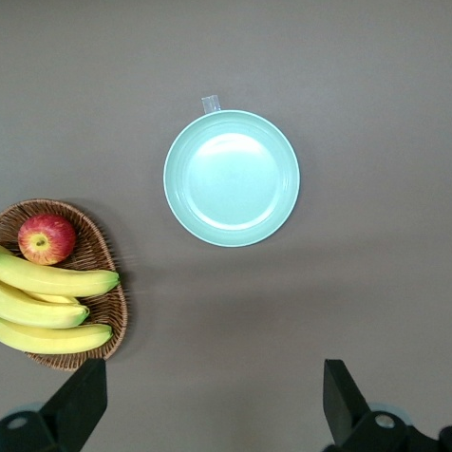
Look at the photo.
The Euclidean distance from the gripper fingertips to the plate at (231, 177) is 0.412 metres.
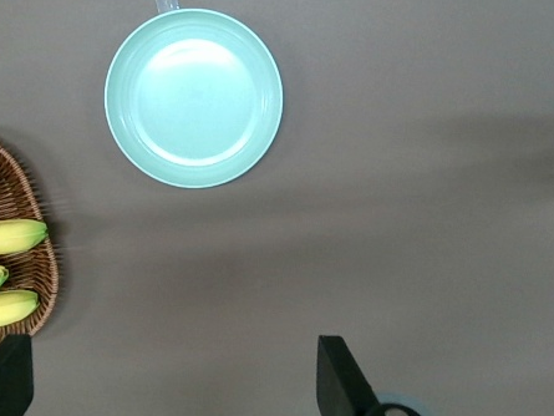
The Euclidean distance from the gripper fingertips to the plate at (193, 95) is 0.413 metres.
